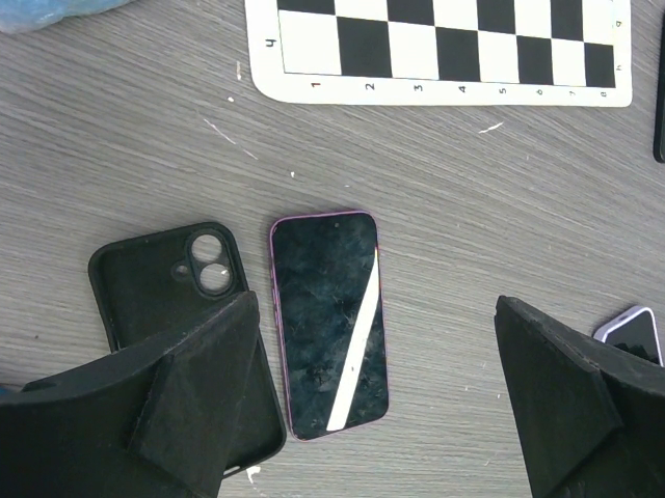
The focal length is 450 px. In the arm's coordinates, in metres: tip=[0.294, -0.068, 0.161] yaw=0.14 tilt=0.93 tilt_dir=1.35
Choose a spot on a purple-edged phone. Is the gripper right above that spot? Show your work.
Purple-edged phone: at (323, 244)
Spot straight below the gripper: (277, 275)
Gap right in the picture ≈ 0.029 m
Gap up in the picture ≈ 0.019 m
Picture right, in the arm's axes = (cos(yaw), sin(yaw)) = (cos(0.14), sin(0.14)) = (0.990, 0.140)
Picture up, in the arm's axes = (-sin(yaw), cos(yaw)) = (-0.140, 0.990)
Move = gap right * picture right + gap up * picture up = 0.029 * (0.990, 0.140) + 0.019 * (-0.140, 0.990) = (0.026, 0.023) m
New position = tip + move = (0.294, -0.068) + (0.026, 0.023) = (0.320, -0.045) m
Distance to move = sqrt(0.026^2 + 0.023^2) = 0.035 m
Lined up (within 0.02 m)? 0.035 >= 0.02, so no
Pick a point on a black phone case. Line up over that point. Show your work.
Black phone case: at (149, 301)
Spot straight below the gripper: (277, 275)
Gap right in the picture ≈ -0.071 m
Gap up in the picture ≈ -0.012 m
Picture right, in the arm's axes = (cos(yaw), sin(yaw)) = (cos(0.14), sin(0.14)) = (0.990, 0.140)
Picture up, in the arm's axes = (-sin(yaw), cos(yaw)) = (-0.140, 0.990)
Move = gap right * picture right + gap up * picture up = -0.071 * (0.990, 0.140) + (-0.012) * (-0.140, 0.990) = (-0.069, -0.022) m
New position = tip + move = (0.294, -0.068) + (-0.069, -0.022) = (0.225, -0.090) m
Distance to move = sqrt((-0.069)^2 + (-0.022)^2) = 0.072 m
Lined up before moving (within 0.02 m)? 0.072 >= 0.02, so no
